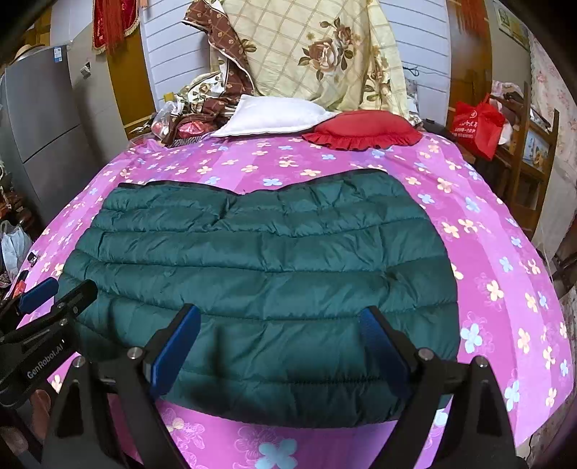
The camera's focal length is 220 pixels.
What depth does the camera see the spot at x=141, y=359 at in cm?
6.3 cm.
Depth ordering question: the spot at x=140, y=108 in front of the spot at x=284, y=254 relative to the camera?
No.
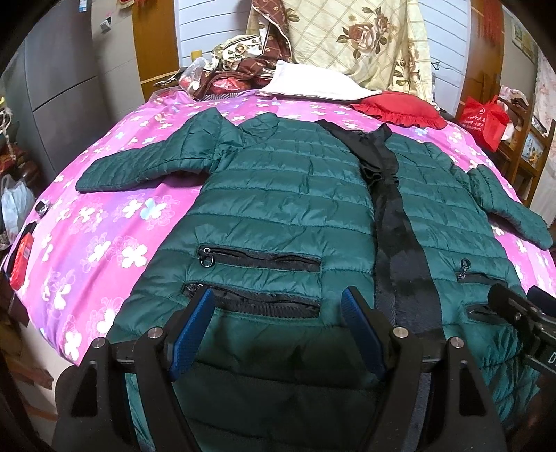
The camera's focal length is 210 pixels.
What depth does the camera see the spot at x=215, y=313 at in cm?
14.6 cm.
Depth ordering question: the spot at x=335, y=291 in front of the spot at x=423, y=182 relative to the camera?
Yes.
